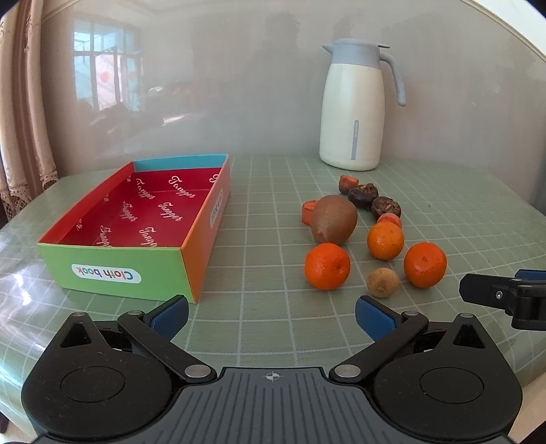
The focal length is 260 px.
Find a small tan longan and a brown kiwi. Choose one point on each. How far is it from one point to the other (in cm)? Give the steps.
Small tan longan: at (382, 282), depth: about 19.1 cm
Brown kiwi: at (333, 219), depth: about 24.1 cm
Gap in the image plane: about 6.1 cm
Depth gap = 24.1 - 19.1 = 5.0 cm
Distance = sqrt(gap in the image plane^2 + depth gap^2) = sqrt(6.1^2 + 5.0^2) = 7.9 cm
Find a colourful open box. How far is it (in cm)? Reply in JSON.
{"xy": [137, 219], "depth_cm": 30.7}
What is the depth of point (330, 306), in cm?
19.5
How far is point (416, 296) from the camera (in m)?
0.198
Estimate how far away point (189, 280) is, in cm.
18.0
